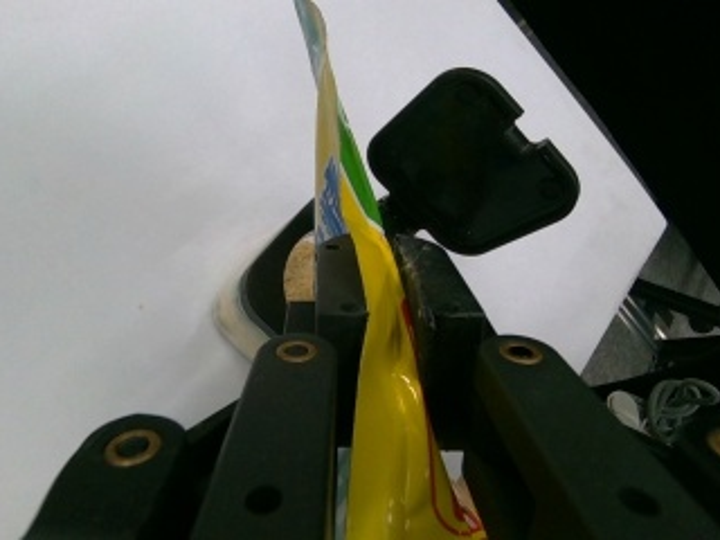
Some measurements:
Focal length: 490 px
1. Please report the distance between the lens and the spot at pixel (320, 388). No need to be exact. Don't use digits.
seven centimetres
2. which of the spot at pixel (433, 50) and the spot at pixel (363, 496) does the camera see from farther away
the spot at pixel (433, 50)
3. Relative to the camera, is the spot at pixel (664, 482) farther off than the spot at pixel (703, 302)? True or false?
false
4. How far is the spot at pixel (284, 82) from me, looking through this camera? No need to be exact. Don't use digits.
thirty-two centimetres
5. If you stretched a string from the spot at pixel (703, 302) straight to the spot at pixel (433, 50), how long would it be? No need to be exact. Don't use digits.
one hundred twenty-five centimetres
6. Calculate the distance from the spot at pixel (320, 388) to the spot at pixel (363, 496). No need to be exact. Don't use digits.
three centimetres
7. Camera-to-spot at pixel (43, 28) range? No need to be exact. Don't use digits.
twenty-six centimetres
